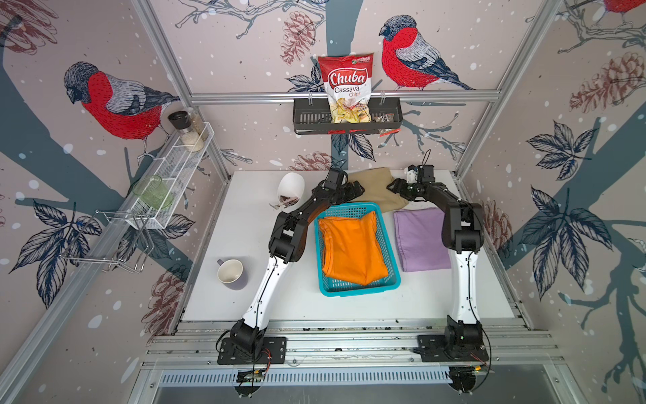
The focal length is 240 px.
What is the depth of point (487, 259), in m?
0.946
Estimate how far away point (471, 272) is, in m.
0.661
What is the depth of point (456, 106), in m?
1.028
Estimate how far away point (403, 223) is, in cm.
100.1
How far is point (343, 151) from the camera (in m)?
1.201
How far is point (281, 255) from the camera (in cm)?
70.6
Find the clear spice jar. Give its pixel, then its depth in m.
(198, 124), 0.871 m
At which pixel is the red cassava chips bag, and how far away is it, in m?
(349, 97), 0.854 m
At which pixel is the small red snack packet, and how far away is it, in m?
(395, 130), 0.918 m
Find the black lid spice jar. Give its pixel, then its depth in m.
(192, 142), 0.844 m
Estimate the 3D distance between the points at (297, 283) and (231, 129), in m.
0.723
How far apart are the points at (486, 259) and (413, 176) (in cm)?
42.6
